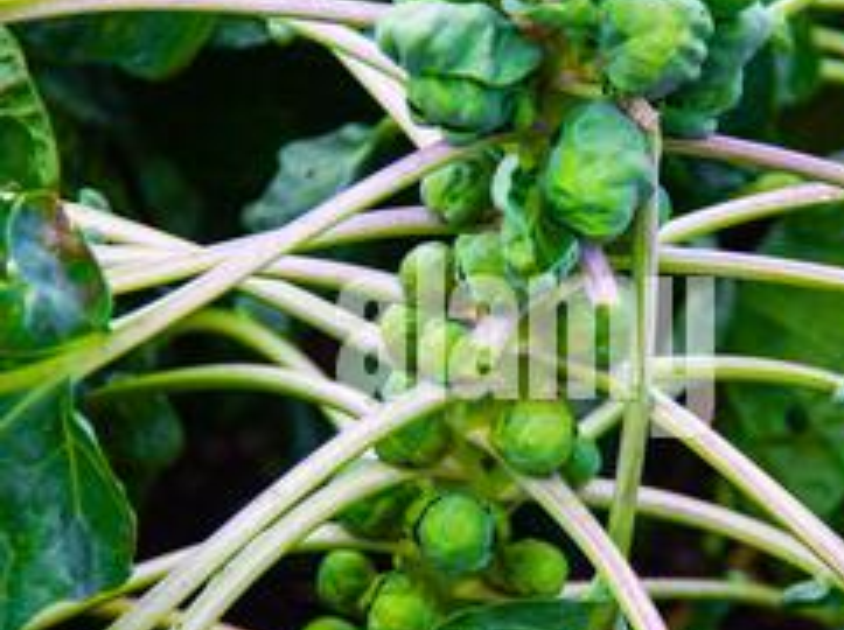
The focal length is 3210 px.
How much distance separates the camera from the brussels sprout located at (x=597, y=173)?
36.3 inches.
Can the hand, opened 3 inches, get around the brussels sprout located at (x=597, y=173)?
Yes.
